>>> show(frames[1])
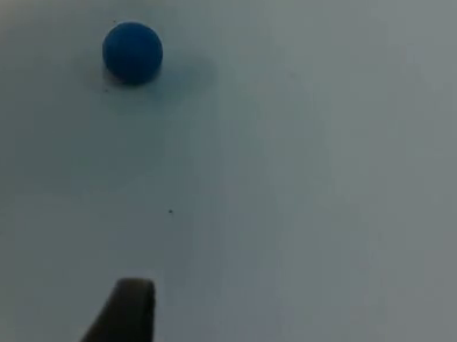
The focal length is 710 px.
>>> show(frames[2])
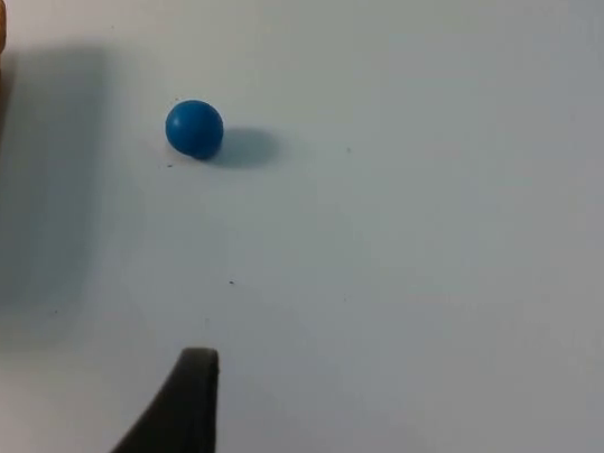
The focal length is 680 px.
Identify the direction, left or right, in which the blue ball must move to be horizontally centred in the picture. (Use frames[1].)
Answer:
right
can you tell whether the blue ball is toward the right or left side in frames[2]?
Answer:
left
